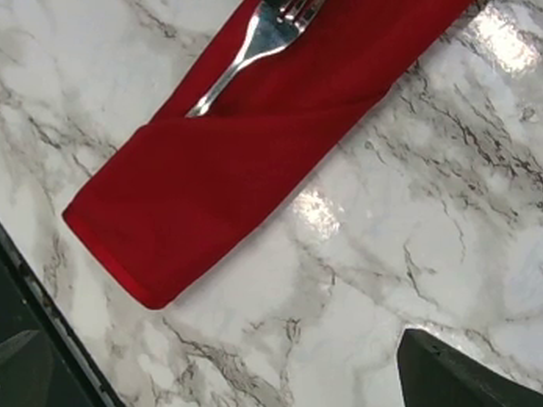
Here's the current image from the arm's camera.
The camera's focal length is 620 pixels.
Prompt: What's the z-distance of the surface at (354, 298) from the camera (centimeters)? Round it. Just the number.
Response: 31

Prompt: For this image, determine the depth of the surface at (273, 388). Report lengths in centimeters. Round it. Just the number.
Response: 33

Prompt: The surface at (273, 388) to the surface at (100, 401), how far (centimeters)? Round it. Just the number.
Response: 12

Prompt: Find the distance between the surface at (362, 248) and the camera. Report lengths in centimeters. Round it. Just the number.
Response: 30

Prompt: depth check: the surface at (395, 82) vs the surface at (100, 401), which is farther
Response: surface at (100, 401)

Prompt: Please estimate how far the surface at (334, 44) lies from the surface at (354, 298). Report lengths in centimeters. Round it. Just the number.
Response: 12

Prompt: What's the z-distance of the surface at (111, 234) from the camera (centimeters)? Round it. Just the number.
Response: 33

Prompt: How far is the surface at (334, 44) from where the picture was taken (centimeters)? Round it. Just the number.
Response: 29

